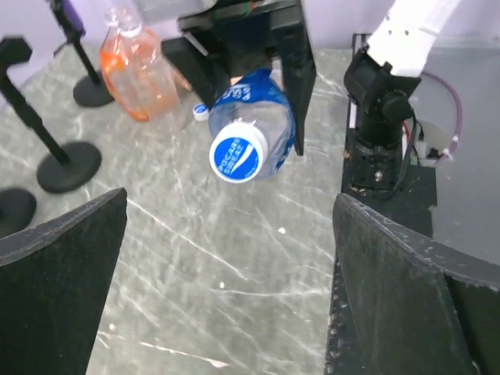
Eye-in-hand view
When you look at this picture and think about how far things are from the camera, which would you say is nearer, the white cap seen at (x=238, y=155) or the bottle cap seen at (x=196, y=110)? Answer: the white cap
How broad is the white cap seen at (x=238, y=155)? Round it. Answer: 3 centimetres
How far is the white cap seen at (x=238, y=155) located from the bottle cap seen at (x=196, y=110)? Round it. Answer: 48 centimetres
